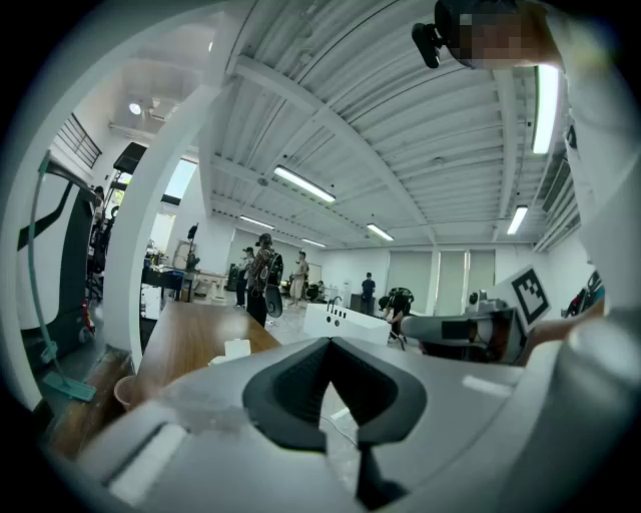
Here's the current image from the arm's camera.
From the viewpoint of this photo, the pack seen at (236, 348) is 0.430 meters away.
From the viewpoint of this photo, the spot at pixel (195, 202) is 4.377 meters away.
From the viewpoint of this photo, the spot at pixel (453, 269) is 3.658 meters away.
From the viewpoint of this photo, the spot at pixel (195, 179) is 4.265 meters away.
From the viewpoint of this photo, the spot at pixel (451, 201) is 2.346 meters away.
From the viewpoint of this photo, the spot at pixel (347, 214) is 3.892 meters away.
